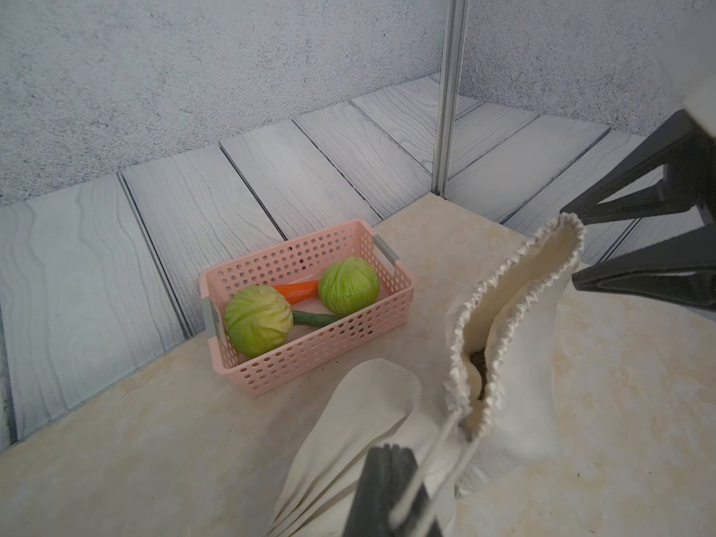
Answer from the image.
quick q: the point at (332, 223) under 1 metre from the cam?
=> Yes.
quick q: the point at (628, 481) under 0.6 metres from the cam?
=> Yes.
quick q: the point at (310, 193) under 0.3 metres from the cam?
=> No.
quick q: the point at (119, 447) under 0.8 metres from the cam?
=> Yes.
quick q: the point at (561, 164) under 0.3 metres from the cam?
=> No.
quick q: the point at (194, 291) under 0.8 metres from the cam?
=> Yes.
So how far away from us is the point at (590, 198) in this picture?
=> Approximately 0.191 metres.
